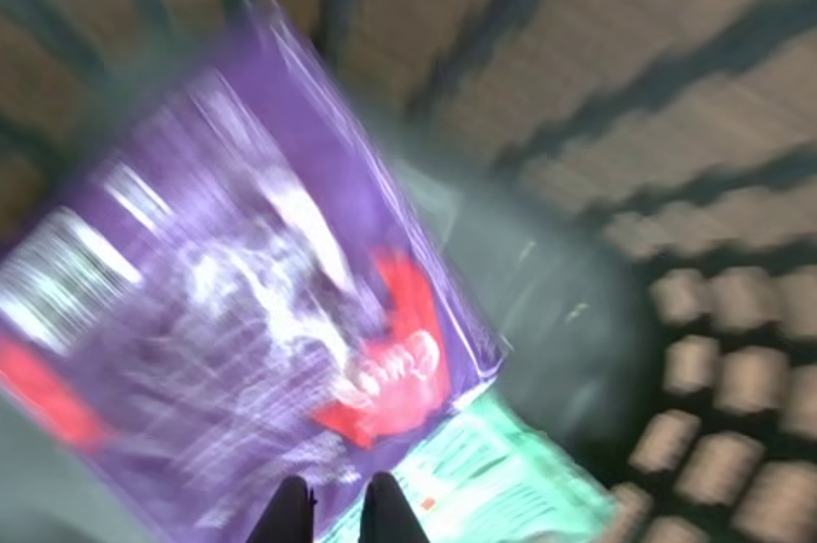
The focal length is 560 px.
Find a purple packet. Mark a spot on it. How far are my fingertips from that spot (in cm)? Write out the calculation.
Where the fingertips would meet: pixel (322, 505), depth ≈ 9.5 cm
Purple packet: pixel (218, 320), depth ≈ 14.5 cm
Ahead = object depth - fingertip depth = 14.5 - 9.5 = 5.0 cm
Right of the fingertips ≈ -2.7 cm
Down from the fingertips ≈ -3.0 cm
Distance = √(ahead² + right² + down²) = √(5.0² + (-2.7)² + (-3.0)²) = 6.4 cm
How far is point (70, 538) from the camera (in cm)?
21.2
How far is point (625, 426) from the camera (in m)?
0.205
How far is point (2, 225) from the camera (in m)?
0.183
